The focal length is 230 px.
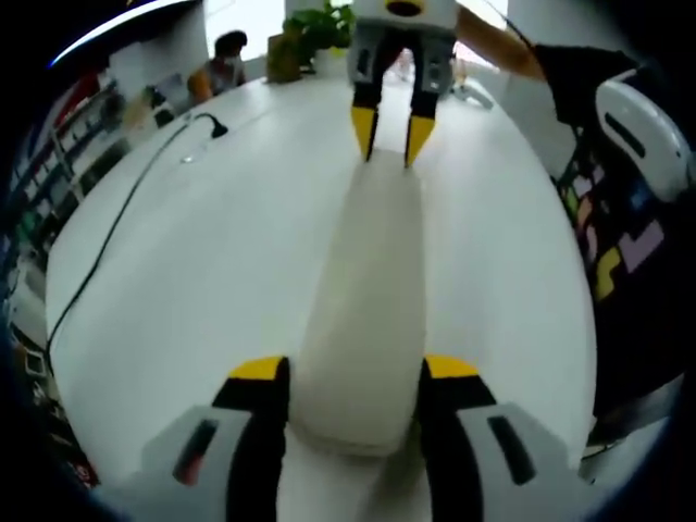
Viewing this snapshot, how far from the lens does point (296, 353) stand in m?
0.12

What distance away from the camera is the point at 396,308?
0.11 meters

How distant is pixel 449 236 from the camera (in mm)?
176

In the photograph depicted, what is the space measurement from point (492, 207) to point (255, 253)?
229 mm

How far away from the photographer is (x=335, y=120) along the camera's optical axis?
333 mm

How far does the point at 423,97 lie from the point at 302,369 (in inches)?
7.96

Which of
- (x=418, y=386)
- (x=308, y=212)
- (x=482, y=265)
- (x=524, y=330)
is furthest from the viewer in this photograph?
(x=308, y=212)

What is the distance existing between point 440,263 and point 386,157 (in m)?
0.11

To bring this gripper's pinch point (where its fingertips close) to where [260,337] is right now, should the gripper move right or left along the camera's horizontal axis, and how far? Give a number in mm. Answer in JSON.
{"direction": "left", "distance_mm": 56}

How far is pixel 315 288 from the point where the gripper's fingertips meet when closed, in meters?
0.04

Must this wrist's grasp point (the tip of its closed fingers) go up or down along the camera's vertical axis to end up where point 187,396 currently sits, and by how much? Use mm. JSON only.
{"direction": "down", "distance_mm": 39}

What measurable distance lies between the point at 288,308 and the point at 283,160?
19.2 centimetres

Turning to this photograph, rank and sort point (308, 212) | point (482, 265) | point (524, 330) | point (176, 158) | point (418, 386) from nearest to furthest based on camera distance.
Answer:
1. point (418, 386)
2. point (524, 330)
3. point (482, 265)
4. point (308, 212)
5. point (176, 158)

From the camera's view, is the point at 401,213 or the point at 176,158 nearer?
the point at 401,213

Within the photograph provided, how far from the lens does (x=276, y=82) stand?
2.180 ft

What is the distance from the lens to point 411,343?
0.10 metres

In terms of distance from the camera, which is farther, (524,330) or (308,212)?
(308,212)

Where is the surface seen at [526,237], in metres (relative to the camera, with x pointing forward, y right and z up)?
(0.178, 0.171, 0.021)

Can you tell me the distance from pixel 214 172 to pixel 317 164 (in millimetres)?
144

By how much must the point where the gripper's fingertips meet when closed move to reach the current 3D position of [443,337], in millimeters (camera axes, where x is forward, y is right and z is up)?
(3, 57, 2)

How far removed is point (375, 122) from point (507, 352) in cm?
20.2

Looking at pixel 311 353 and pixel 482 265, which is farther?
pixel 482 265

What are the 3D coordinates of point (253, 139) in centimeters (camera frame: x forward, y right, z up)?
(30.0, -15.8, 18.8)

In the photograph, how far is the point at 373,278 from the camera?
4.72 inches

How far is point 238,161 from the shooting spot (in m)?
0.26

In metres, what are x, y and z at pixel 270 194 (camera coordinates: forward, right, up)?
(0.209, -0.083, 0.064)

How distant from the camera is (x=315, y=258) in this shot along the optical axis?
0.16 meters
